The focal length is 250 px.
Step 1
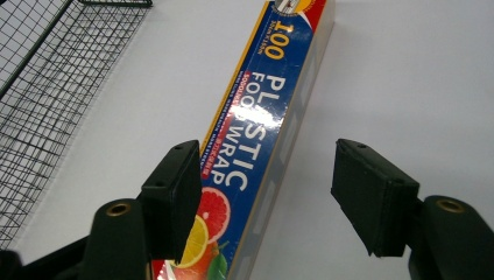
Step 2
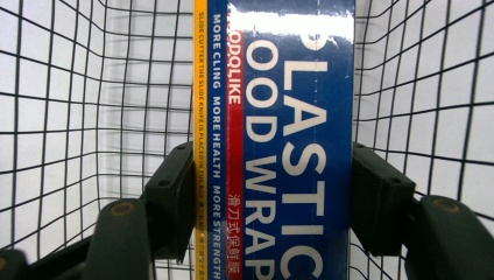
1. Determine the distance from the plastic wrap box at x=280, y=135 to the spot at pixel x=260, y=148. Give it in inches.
0.3 in.
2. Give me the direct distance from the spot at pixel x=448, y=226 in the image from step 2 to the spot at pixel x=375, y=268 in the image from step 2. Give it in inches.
4.0 in.
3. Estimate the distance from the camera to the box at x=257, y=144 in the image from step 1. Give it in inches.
6.5 in.
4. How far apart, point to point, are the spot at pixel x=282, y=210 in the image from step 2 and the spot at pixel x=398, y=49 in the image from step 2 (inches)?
4.4 in.
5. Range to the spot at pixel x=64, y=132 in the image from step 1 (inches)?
11.7 in.
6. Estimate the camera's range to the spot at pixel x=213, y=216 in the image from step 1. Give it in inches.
6.1 in.
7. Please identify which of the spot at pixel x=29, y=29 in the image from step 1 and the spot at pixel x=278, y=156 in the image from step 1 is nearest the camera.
The spot at pixel x=278, y=156 in the image from step 1.
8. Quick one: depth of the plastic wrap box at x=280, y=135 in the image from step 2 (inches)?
2.7 in.
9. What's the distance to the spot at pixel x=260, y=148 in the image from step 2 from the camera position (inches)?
2.7 in.
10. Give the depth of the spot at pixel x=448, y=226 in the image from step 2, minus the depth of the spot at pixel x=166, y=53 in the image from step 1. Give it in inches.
-9.9 in.
